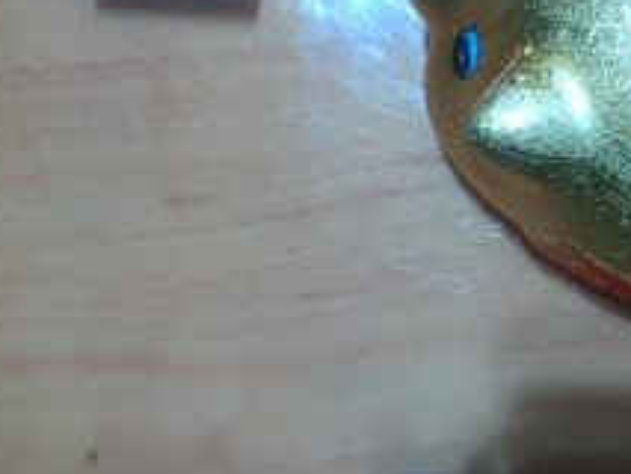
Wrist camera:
the surface at [457, 226] z-depth: 42.5 centimetres.
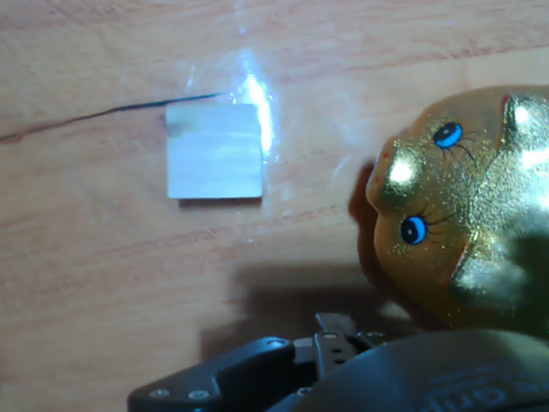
the surface at [284, 200] z-depth: 31.9 centimetres.
